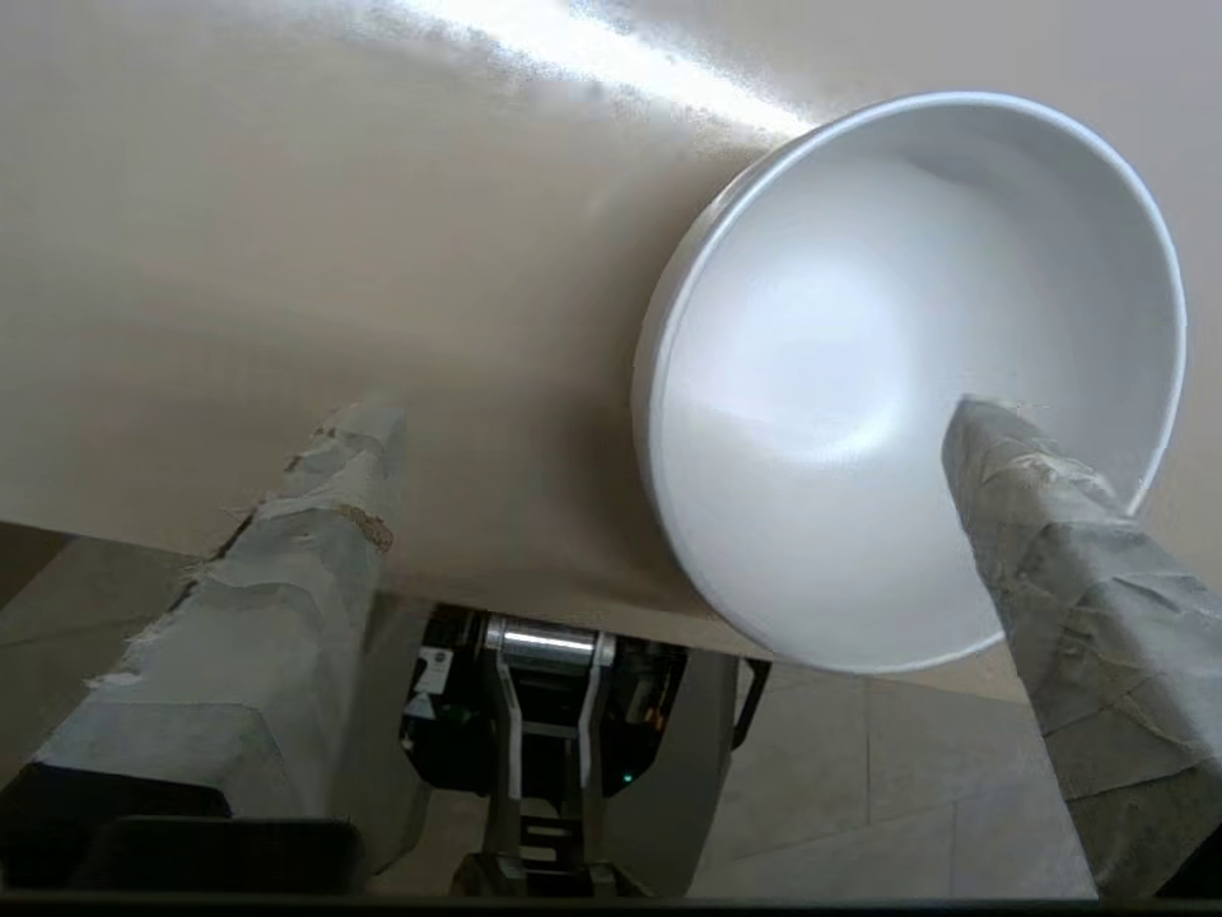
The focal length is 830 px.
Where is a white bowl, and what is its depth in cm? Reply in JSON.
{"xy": [923, 265], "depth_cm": 19.9}
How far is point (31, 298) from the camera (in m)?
0.176
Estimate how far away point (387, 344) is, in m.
0.196
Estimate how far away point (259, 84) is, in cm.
17.3
